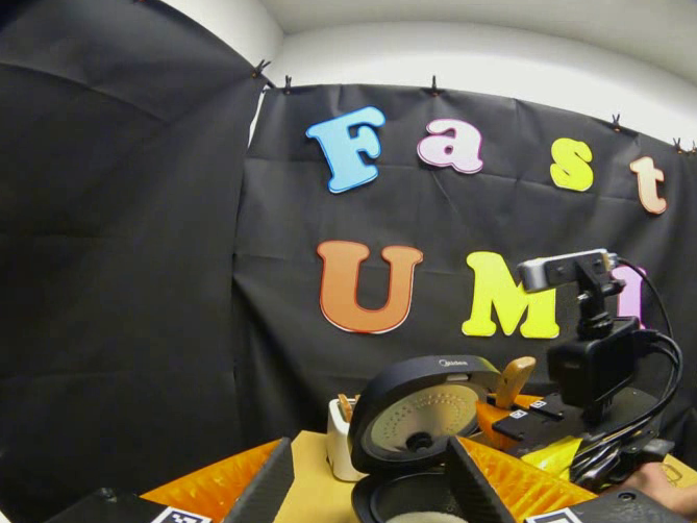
Of the two, point (419, 388) and point (387, 355), the farther is point (387, 355).
As the crow flies, point (199, 513) to point (431, 439) is 0.445 metres.
In this image, the depth of point (199, 513) is roughly 0.068 metres.
In this image, the depth of point (279, 158) is roughly 1.096 metres.
Measured from the camera, point (433, 264) is 0.989 metres away.
Point (534, 328) lies at roughly 0.891 metres from the camera.
Point (431, 439) appears at a camera distance of 0.420 metres.
